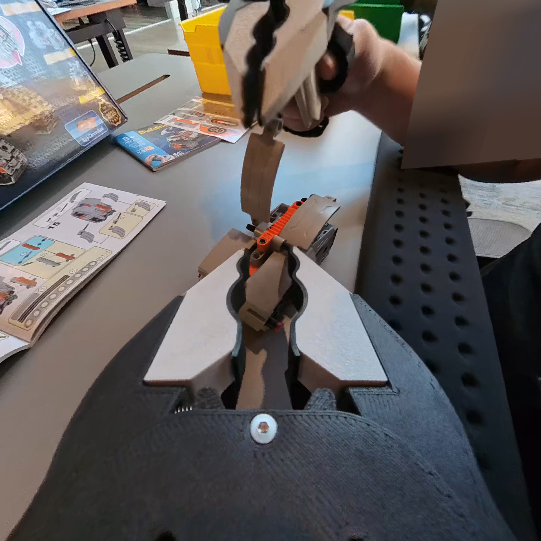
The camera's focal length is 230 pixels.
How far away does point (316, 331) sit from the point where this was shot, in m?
0.078

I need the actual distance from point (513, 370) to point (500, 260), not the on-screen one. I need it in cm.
12.5

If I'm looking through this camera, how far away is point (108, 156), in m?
0.339

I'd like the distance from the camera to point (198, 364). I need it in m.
0.068

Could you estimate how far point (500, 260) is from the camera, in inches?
9.4

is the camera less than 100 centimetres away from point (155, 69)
yep

